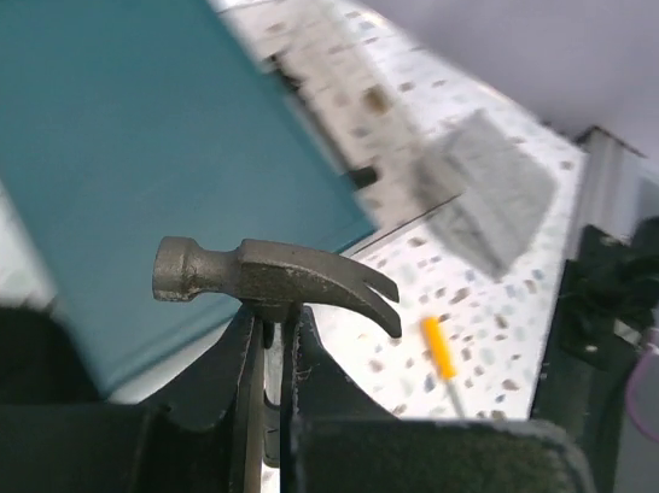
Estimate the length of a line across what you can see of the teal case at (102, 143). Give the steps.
Actual span ≈ 22.0 cm
Edge pixels: (11, 196), (251, 59)
Span in the image = √((251 - 11)² + (196 - 59)²) = 276 px
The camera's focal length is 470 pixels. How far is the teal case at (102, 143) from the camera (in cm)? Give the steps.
Distance from the camera = focal length · actual span / span in the image = 470 · 22.0 / 276 = 37.5 cm
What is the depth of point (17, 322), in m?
0.385
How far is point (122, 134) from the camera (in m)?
0.351
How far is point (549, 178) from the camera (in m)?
0.645
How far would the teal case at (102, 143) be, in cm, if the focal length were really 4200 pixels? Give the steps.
Distance from the camera = focal length · actual span / span in the image = 4200 · 22.0 / 276 = 334.8 cm
